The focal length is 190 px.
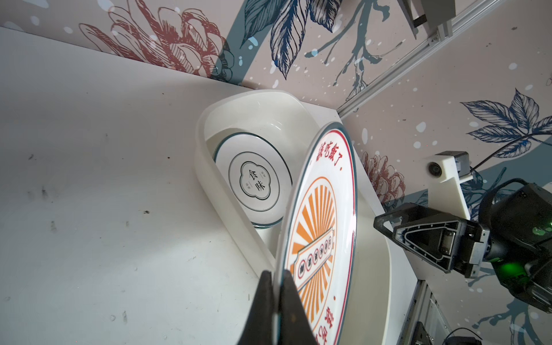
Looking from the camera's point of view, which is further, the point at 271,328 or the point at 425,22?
the point at 425,22

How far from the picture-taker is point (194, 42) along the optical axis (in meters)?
0.380

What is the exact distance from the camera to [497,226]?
0.264m

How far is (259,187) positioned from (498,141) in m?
0.736

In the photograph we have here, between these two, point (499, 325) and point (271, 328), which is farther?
point (499, 325)

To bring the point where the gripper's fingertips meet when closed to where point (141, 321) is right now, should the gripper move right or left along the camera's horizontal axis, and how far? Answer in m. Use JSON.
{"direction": "left", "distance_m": 0.149}

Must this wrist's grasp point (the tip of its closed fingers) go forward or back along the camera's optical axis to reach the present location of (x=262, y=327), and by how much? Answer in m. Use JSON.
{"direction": "back", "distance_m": 0.031}

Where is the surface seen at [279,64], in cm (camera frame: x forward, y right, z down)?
(52.5, 1.4, -26.3)

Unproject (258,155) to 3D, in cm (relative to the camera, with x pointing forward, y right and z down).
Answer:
(41.4, -3.5, -2.6)

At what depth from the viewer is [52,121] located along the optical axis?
238 millimetres

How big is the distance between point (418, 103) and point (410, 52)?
0.571 ft

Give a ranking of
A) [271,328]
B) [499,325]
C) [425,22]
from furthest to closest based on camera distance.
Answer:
[499,325]
[425,22]
[271,328]

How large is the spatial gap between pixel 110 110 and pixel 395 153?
2.890ft

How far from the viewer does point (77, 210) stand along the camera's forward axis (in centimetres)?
22.2

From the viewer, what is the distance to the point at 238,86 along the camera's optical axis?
1.624 ft

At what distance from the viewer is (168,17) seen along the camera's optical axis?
0.327 m

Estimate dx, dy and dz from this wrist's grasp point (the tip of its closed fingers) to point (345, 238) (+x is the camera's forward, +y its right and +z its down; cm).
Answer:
(12.0, 7.9, 2.2)

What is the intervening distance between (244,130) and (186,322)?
0.324 meters

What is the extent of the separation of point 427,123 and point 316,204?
0.777m

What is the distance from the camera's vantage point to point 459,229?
0.244m

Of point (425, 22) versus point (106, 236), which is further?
point (425, 22)

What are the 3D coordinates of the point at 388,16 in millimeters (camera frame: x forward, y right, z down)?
(525, 310, -384)

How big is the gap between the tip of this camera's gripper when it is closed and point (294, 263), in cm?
3.1

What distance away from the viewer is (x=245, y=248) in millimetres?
292

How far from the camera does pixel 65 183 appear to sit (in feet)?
0.734

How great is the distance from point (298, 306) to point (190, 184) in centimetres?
28.6

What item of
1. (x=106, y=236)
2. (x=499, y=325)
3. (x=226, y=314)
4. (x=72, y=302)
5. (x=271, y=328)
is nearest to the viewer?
(x=271, y=328)
